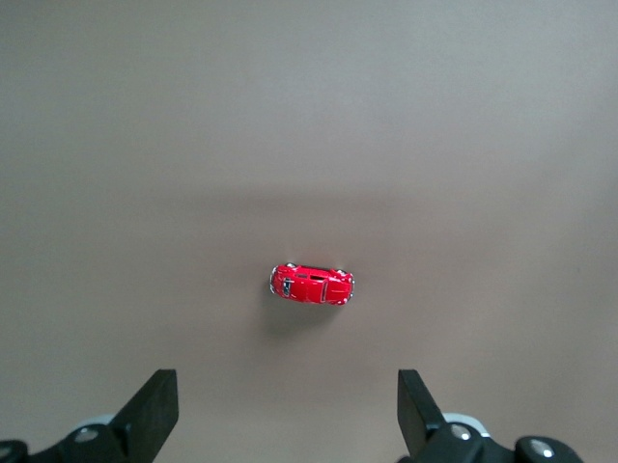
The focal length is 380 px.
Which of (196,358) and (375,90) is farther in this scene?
(196,358)

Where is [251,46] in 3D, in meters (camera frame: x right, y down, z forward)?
(-0.071, -0.222, 0.437)

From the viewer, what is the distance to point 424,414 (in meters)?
0.12

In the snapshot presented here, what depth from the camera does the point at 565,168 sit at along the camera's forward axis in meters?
0.47

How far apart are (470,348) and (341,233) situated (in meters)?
0.26

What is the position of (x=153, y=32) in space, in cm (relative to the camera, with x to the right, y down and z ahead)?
(-18.5, -23.8, 43.3)

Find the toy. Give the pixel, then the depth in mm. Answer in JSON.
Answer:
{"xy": [312, 284], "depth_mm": 465}

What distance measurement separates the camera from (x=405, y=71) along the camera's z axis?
443 millimetres

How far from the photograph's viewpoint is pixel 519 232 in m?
0.50

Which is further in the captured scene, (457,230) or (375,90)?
(457,230)

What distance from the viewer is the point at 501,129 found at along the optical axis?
1.509 feet

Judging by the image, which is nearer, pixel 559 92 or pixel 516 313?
pixel 559 92

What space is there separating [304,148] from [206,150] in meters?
0.12

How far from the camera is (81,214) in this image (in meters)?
0.49

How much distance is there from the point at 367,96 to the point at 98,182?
1.181 ft

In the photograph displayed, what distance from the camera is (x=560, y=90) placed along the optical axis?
0.45 metres

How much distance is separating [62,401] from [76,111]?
1.443 feet

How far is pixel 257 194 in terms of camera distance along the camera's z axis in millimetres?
485
